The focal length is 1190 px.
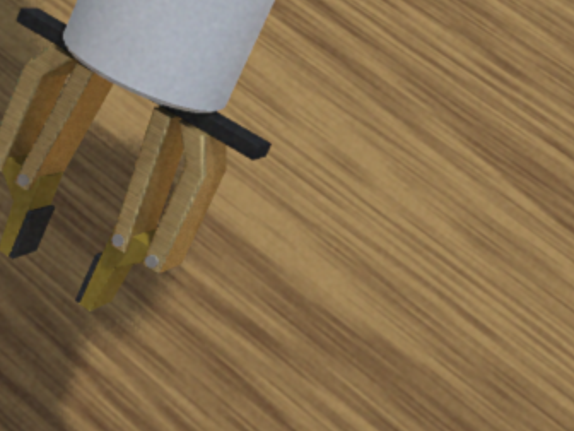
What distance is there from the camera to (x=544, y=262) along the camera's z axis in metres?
0.603

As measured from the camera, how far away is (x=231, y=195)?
60.7cm

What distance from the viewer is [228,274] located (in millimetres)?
586

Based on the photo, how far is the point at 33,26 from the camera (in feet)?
1.432

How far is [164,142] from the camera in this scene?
1.381ft

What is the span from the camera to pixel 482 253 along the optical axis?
603mm

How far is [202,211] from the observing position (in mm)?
434

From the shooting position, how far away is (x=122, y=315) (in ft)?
1.871

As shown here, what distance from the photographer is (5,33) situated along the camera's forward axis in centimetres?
64.4
